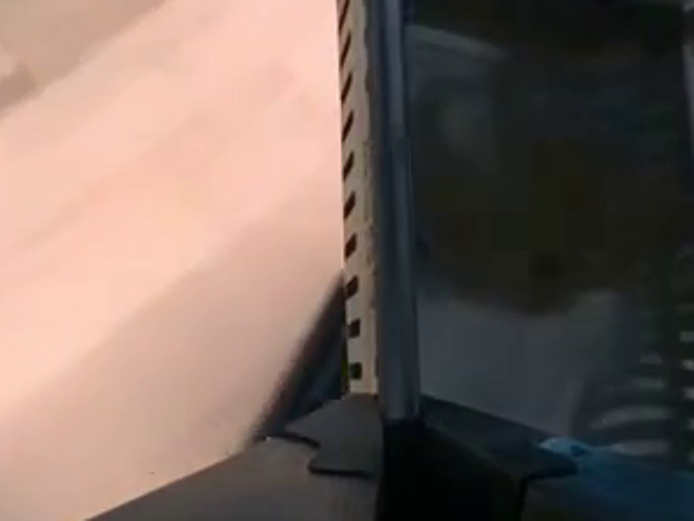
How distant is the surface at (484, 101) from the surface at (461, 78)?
7 mm.
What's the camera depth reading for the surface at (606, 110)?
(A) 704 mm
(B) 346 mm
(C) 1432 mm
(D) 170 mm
(D)
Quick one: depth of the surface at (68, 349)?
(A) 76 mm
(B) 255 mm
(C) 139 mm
(B)
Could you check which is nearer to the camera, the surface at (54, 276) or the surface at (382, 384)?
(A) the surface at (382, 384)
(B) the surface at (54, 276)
(A)
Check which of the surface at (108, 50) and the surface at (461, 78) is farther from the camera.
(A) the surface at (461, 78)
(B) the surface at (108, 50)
(B)
